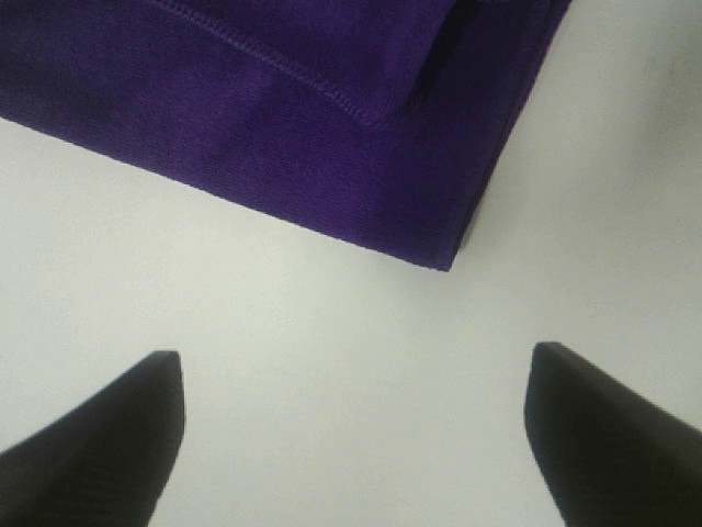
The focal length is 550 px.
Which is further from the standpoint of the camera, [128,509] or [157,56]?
[157,56]

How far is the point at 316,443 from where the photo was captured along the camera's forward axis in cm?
25.2

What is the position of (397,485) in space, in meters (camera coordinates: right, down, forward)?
(0.021, 0.109, 0.250)

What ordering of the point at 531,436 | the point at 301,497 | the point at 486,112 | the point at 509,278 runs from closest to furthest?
the point at 531,436 < the point at 486,112 < the point at 509,278 < the point at 301,497

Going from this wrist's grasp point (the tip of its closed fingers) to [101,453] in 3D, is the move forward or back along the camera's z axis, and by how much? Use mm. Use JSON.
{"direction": "back", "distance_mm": 36}

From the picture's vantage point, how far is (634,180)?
0.19 metres

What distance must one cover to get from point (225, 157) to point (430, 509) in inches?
7.06

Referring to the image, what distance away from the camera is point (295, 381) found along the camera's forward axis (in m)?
0.24

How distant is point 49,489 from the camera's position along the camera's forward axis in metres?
0.07

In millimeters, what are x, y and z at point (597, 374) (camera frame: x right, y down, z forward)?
(45, 24, 101)

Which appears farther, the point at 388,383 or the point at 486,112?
the point at 388,383

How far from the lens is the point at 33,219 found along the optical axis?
0.805ft

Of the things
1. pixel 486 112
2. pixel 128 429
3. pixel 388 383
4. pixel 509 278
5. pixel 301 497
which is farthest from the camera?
pixel 301 497

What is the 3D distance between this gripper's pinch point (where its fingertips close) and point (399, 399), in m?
0.12

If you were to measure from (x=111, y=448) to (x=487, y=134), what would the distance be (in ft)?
0.48

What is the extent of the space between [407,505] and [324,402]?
62 mm

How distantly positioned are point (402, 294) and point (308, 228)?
0.158 feet

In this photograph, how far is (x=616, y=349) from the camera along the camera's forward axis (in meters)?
0.21

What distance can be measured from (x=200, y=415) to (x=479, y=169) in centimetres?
17.2

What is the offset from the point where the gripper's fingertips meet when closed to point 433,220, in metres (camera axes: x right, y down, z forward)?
(0.030, -0.040, 0.078)

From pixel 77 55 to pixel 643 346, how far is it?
0.770 feet

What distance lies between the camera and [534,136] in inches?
7.68

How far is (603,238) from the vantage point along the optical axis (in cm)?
20.1

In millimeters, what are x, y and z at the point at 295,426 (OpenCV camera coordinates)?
(-25, 83, 251)

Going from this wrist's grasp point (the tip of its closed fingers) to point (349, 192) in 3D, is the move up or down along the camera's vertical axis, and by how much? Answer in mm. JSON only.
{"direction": "up", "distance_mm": 50}

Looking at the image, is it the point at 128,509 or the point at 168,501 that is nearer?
the point at 128,509

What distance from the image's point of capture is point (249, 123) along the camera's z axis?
0.650 feet
